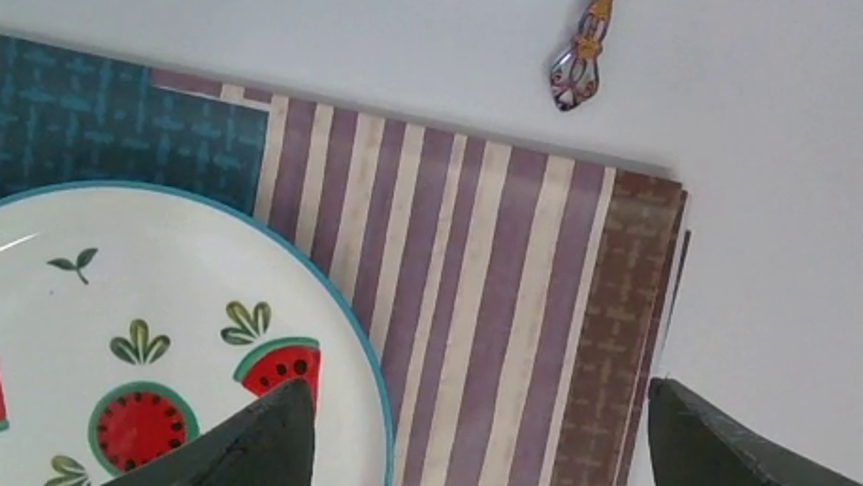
Input: Suppose two grippers wait at opposite side edges of the image. Which one, right or left, has the longer reach to the plate at (80, 326)?
Output: right
Input: If the iridescent spoon at (573, 72) had to be moved to sit on the centre marker, should it go right or left?
Output: left
